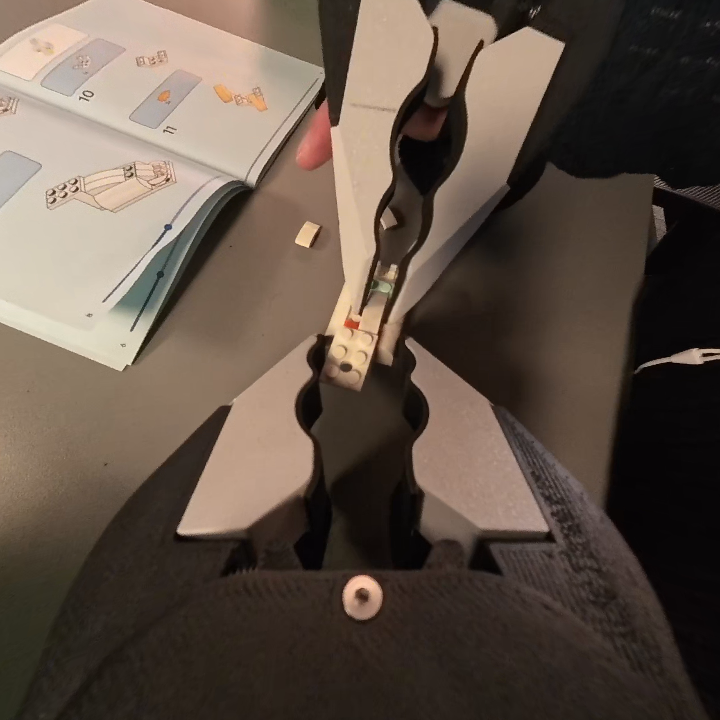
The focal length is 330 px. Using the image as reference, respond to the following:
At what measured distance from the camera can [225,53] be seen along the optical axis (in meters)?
0.240

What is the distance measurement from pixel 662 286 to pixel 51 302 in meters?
0.298

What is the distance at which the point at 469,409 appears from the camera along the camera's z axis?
0.092 m

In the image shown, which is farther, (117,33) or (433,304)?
(117,33)

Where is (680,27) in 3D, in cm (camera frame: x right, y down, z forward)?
(16.3, -16.8, 17.1)

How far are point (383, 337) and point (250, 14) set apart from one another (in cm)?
29.6

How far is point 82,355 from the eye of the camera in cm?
15.0

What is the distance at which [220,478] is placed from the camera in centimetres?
7.3

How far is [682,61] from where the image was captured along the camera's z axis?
0.178 m

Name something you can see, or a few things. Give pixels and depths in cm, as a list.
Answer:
- small white lego assembly [349, 356]: 12.4 cm
- table [58, 426]: 13.8 cm
- open instruction booklet [100, 171]: 15.8 cm

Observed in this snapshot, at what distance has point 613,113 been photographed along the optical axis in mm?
202

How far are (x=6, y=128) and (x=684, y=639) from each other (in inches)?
12.96

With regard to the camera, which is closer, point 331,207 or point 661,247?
point 331,207

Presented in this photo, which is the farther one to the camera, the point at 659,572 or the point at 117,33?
the point at 117,33

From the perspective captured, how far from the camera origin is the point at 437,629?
0.148 ft

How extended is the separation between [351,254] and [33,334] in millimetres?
148

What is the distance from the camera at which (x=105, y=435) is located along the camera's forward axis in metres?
0.139

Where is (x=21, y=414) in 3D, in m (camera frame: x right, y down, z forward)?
(-0.139, 0.023, 0.138)
